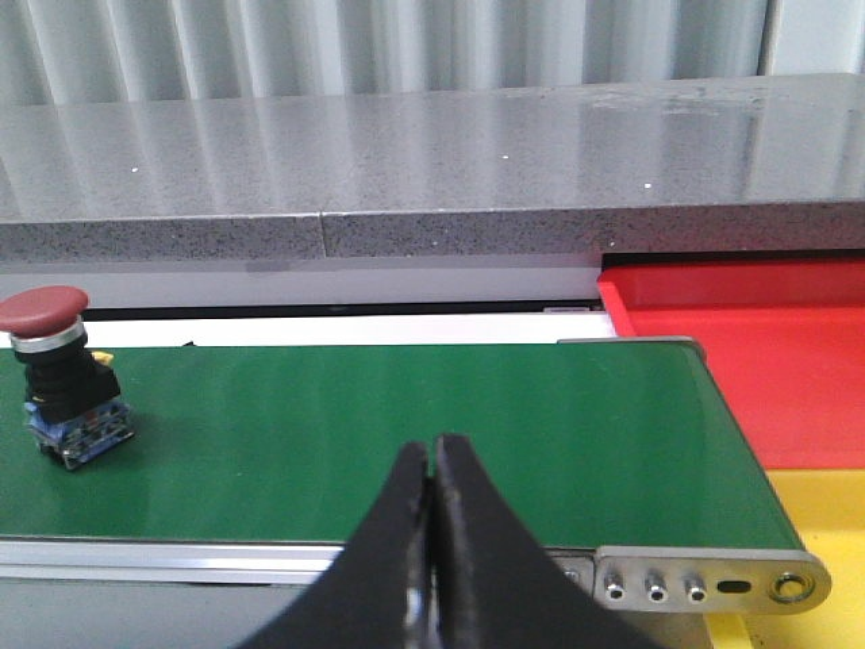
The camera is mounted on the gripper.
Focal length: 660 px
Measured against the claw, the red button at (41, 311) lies left.
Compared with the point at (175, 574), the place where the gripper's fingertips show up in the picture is higher.
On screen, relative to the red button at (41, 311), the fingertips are lower.
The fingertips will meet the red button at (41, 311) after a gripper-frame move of 162 mm left, 26 mm down and 162 mm forward.
